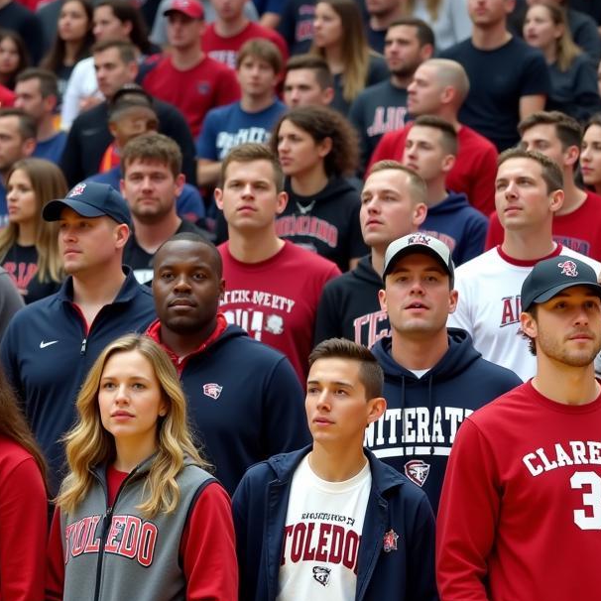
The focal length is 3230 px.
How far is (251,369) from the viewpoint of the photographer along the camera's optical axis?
32.4 ft

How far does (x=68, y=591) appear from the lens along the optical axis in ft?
28.2

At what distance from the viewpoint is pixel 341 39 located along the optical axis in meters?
17.5

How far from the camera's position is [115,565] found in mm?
8474

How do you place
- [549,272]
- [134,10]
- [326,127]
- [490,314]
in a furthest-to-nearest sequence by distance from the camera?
[134,10]
[326,127]
[490,314]
[549,272]

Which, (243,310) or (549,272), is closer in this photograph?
(549,272)

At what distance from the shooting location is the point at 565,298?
8.56 meters

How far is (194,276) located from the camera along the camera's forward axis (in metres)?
10.1

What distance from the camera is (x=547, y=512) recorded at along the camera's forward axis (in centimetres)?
828

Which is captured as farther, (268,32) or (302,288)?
(268,32)

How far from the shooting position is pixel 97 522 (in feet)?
28.4

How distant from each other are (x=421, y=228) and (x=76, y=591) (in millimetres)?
4750

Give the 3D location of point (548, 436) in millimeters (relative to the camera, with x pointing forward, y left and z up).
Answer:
(8432, -649, -356)

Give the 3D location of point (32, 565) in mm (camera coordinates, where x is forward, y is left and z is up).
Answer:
(8767, 729, -721)

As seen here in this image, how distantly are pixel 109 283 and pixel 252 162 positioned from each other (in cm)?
111

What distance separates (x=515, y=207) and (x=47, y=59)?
9.16m

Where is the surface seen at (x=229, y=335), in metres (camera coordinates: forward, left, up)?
(10.11, 0.22, -0.11)

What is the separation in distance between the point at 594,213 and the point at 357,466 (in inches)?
156

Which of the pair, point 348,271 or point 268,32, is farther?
point 268,32

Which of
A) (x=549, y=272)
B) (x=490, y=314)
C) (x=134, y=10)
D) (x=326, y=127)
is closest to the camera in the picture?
(x=549, y=272)

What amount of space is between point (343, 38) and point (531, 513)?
9.32 meters

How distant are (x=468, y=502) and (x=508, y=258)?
10.5ft

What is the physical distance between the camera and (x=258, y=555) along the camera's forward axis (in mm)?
8763
